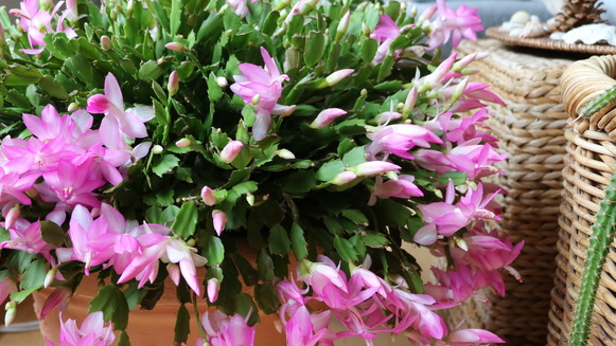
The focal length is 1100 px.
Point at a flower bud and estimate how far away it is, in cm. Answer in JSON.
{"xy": [373, 168], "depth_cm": 68.2}
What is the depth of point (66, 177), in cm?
68.6
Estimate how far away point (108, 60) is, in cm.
75.5
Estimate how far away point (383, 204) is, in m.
0.75
